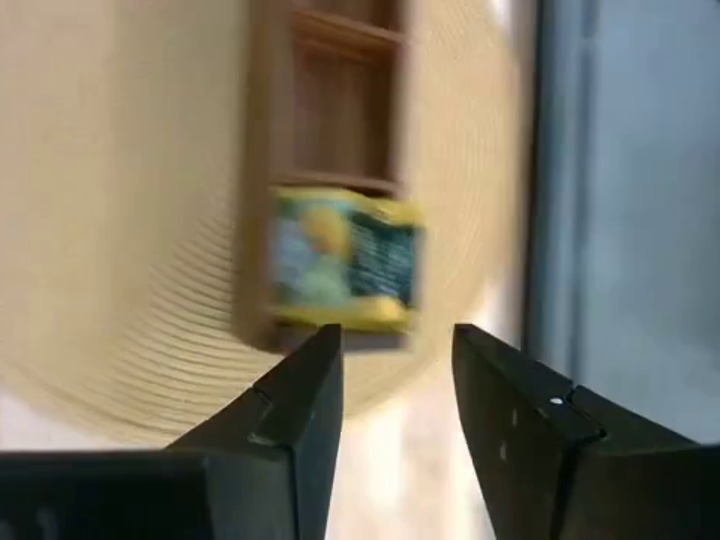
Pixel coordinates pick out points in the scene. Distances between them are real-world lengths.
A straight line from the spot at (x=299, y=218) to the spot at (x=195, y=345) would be 0.090m long.
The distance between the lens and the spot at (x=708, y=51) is 1.892m.
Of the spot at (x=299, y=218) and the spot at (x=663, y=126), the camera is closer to the spot at (x=299, y=218).
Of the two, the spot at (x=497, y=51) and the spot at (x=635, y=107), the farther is the spot at (x=635, y=107).
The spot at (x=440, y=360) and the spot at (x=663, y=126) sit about 1.885m from each other.
